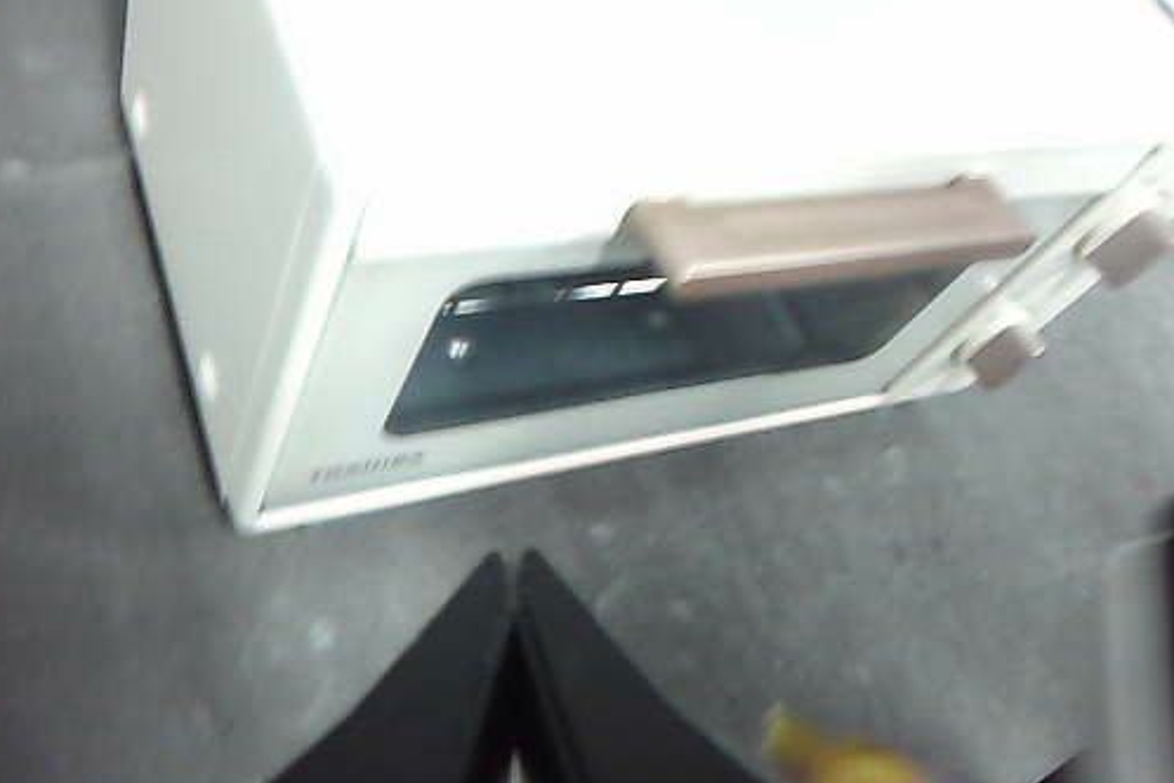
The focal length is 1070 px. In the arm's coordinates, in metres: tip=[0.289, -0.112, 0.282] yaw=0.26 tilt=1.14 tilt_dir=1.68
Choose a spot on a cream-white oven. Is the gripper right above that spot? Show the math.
Cream-white oven: at (552, 156)
Where the gripper would land: below the picture
Gap right in the picture ~ 0.022 m
Gap up in the picture ~ 0.138 m
Picture right, in the arm's axes = (cos(yaw), sin(yaw)) = (cos(0.26), sin(0.26)) = (0.966, 0.257)
Picture up, in the arm's axes = (-sin(yaw), cos(yaw)) = (-0.257, 0.966)
Move = gap right * picture right + gap up * picture up = 0.022 * (0.966, 0.257) + 0.138 * (-0.257, 0.966) = (-0.014, 0.139) m
Goal = tip + move = (0.289, -0.112) + (-0.014, 0.139) = (0.275, 0.027) m
Length of the move = sqrt((-0.014)**2 + 0.139**2) = 0.140 m
Lined up (within 0.02 m)? 0.140 >= 0.02, so no
